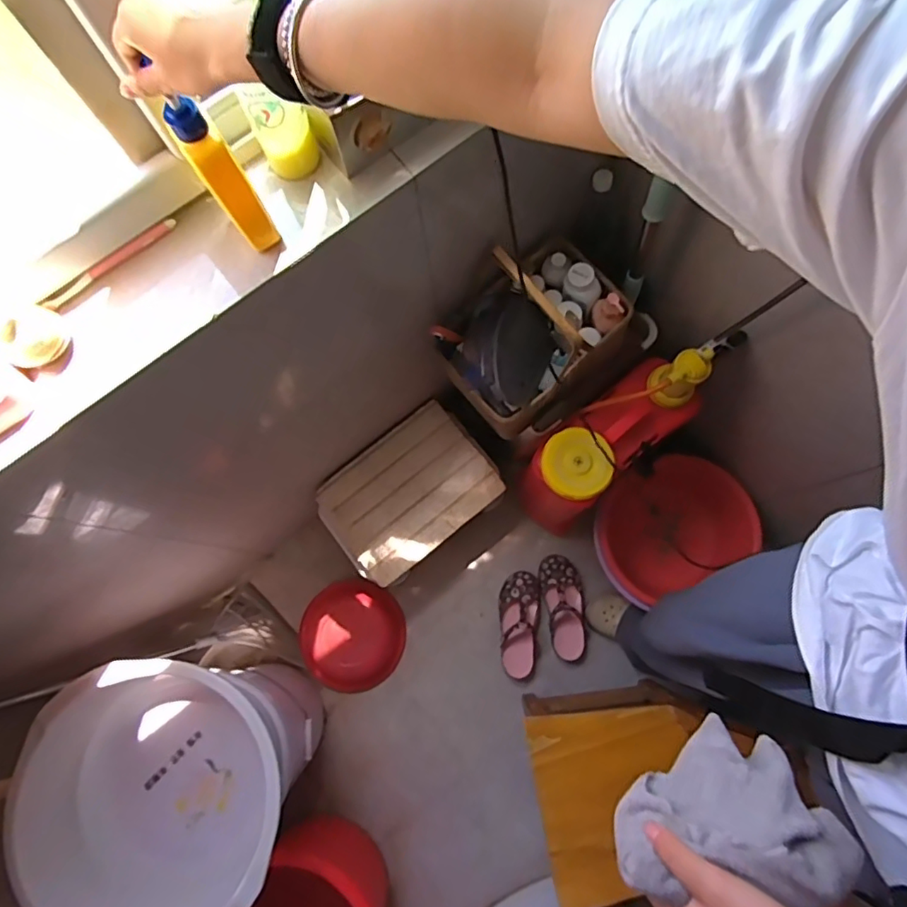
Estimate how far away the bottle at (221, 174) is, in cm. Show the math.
Opposite edges: (171, 100), (272, 248)
Real size ≈ 17.2 cm
Size in the image = √((272 - 171)² + (248 - 100)²) = 179 px
Focal length ≈ 560 px
Depth = focal length · real size / size in the image = 560 · 17.2 / 179 = 53.8 cm
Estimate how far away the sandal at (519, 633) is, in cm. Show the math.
Opposite edges: (519, 570), (519, 682)
Real size ≈ 26.4 cm
Size in the image = 682 - 570 = 112 px
Depth = focal length · real size / size in the image = 560 · 26.4 / 112 = 132.0 cm
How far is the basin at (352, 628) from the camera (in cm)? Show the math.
Opposite edges: (352, 577), (352, 693)
Real size ≈ 27.2 cm
Size in the image = 693 - 577 = 116 px
Depth = focal length · real size / size in the image = 560 · 27.2 / 116 = 131.3 cm
